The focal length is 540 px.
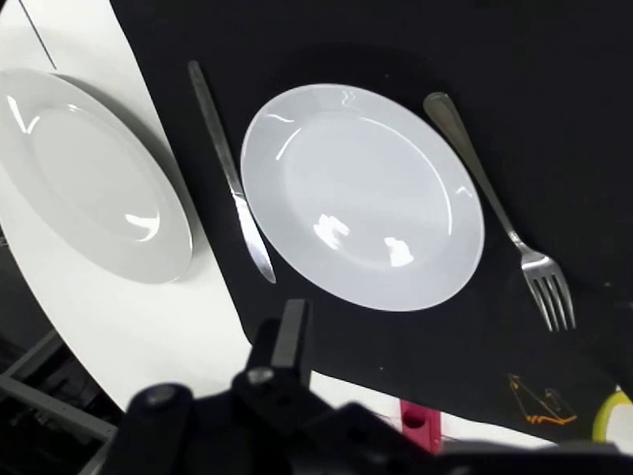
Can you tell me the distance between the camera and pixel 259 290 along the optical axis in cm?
55.1

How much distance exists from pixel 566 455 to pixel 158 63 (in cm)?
41.3

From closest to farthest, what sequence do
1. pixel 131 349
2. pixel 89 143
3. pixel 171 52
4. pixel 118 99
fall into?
pixel 171 52, pixel 118 99, pixel 89 143, pixel 131 349

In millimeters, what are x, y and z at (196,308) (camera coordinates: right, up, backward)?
(-138, -83, -639)

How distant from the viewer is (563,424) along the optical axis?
0.447m

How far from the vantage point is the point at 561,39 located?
0.274 m

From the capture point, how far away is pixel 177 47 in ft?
1.334

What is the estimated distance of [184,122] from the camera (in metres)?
0.453

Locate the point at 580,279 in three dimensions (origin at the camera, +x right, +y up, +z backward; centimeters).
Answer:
(17.8, -2.8, -35.6)

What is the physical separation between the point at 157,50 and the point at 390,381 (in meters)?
0.359

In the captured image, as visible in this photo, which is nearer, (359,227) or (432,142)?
(432,142)

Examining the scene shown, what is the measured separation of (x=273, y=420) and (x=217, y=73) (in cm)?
34.5

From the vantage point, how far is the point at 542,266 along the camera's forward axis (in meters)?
0.357

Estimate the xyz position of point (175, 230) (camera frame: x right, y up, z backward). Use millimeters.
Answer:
(-135, 7, -534)

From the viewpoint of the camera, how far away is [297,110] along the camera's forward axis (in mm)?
378

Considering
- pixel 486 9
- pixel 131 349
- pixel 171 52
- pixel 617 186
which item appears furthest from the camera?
pixel 131 349

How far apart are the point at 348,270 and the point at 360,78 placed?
0.168m

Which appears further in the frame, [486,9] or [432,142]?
[432,142]

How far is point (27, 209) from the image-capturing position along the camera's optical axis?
698mm

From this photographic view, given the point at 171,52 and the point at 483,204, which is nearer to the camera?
the point at 483,204

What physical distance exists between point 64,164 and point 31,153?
0.139ft

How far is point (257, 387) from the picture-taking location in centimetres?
11.2

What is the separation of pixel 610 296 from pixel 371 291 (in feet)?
0.586
